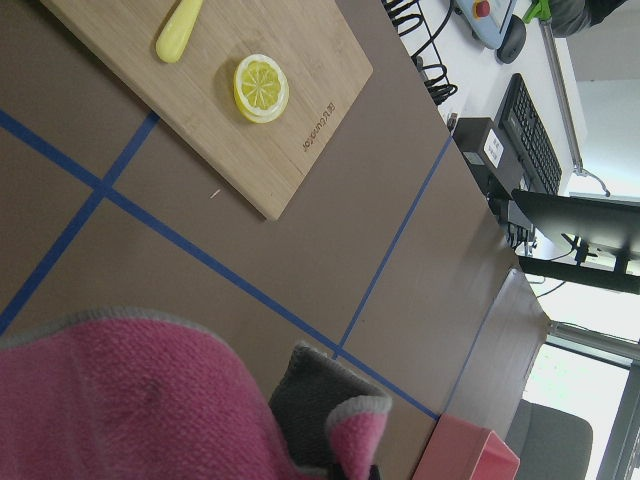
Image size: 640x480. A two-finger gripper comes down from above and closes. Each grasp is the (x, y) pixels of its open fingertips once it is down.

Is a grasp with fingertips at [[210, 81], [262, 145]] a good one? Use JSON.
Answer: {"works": false, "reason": "slips"}

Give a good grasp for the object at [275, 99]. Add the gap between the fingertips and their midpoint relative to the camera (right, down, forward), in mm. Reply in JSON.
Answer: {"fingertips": [[249, 44], [260, 132]], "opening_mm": 83, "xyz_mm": [-65, -153, 463]}

